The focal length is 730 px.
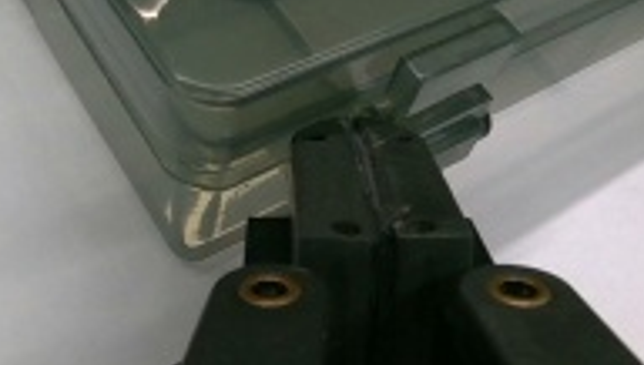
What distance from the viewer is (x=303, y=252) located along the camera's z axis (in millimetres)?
79

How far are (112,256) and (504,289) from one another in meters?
0.074

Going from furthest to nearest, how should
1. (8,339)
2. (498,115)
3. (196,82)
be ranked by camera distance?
(498,115), (8,339), (196,82)

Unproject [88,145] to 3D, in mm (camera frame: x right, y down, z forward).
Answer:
(-43, -7, 134)

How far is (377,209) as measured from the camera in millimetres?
84

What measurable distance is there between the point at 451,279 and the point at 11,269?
76 millimetres

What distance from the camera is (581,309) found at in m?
0.070

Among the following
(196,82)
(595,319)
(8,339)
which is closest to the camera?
(595,319)

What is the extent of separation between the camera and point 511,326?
0.222ft

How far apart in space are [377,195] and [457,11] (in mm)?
36

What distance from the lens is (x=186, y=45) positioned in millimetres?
92

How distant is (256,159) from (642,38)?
4.97 inches

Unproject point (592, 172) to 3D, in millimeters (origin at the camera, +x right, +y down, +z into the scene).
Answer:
(57, -2, 157)

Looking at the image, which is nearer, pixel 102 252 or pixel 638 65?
pixel 102 252

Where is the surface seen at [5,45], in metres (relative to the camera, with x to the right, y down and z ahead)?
(-0.062, -0.027, 0.141)

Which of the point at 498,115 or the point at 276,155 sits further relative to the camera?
the point at 498,115

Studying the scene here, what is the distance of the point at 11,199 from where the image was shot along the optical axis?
125 millimetres

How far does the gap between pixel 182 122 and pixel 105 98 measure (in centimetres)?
3.5

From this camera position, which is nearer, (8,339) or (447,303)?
(447,303)

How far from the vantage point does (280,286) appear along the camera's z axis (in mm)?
73

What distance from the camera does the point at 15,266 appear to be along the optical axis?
4.69 inches

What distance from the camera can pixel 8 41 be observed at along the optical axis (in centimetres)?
14.1
